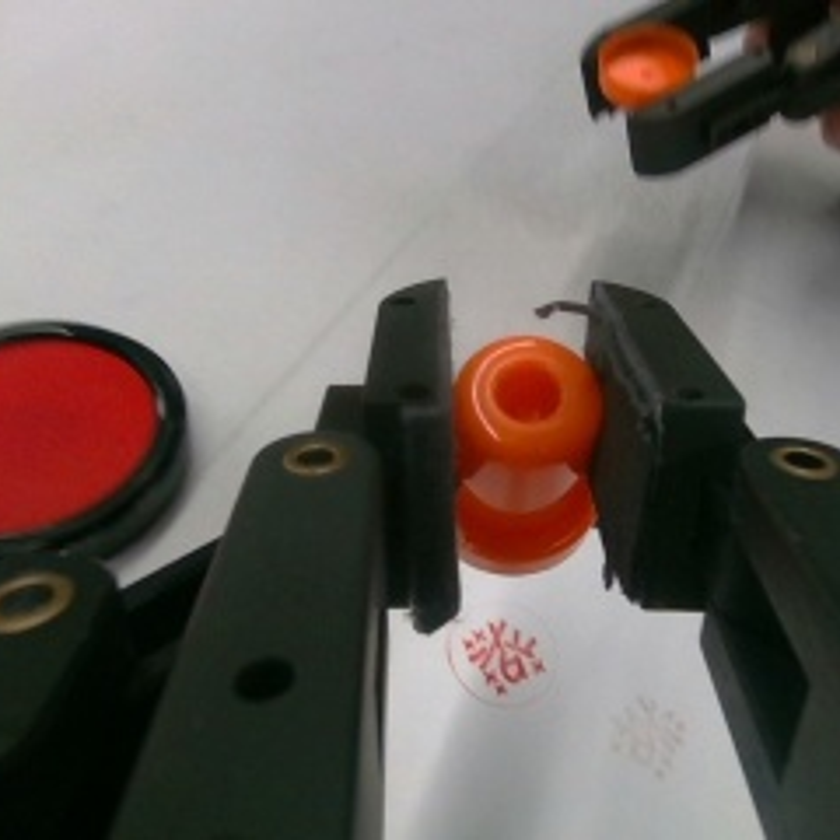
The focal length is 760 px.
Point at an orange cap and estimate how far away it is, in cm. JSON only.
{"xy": [649, 54], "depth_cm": 21.2}
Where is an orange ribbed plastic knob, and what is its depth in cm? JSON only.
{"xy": [530, 407], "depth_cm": 10.0}
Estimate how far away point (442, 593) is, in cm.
8.1
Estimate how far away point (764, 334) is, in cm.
24.9
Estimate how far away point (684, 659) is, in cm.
17.0
